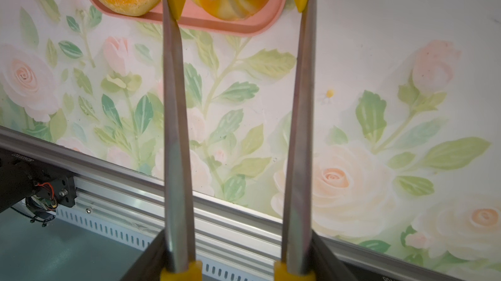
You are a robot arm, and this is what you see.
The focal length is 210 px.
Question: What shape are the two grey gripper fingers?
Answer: They are long, narrow and mostly straight, like slim bars.

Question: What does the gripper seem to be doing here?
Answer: It seems to be reaching over the yellow-orange items at the top, perhaps to pick one up or put one down.

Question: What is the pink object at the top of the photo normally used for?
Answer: It looks like a tray or dish, which is normally used for holding things.

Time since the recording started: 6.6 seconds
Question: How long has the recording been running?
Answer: 6.6 seconds

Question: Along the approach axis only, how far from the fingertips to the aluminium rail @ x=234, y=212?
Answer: Estimated 149 millimeters.

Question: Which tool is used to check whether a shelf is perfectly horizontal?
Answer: A spirit level

